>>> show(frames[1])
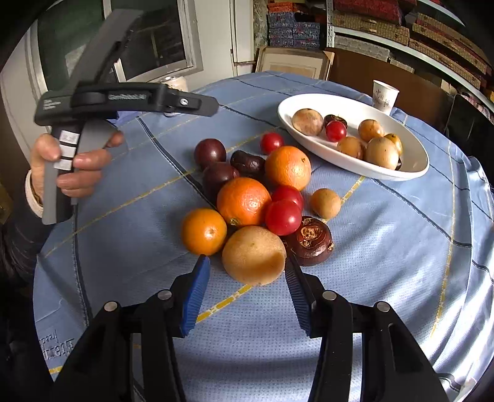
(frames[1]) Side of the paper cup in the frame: right.
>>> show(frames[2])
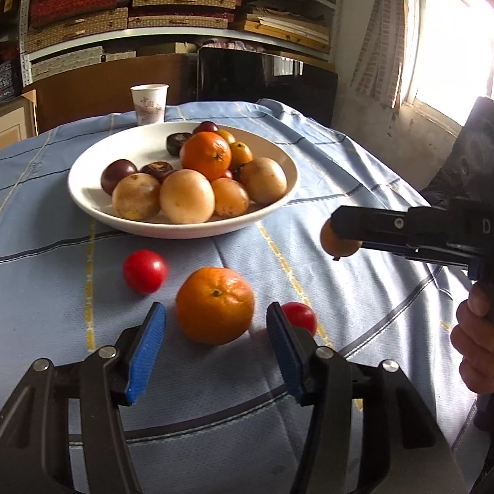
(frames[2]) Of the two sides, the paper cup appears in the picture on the left.
